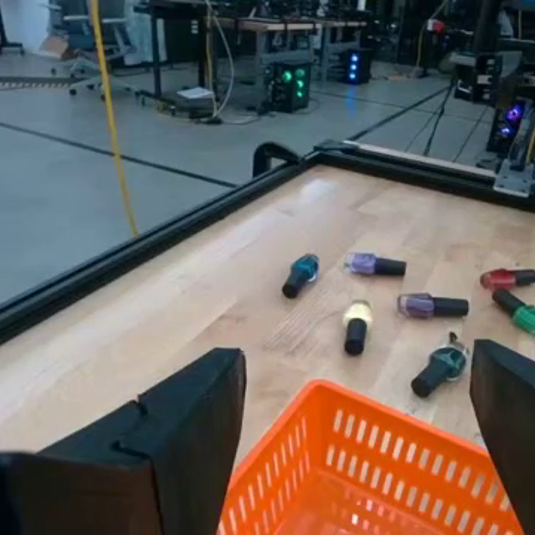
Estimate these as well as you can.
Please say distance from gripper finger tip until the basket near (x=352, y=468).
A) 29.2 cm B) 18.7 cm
B
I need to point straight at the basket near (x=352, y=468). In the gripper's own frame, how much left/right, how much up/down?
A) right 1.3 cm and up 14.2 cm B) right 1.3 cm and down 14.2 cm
B
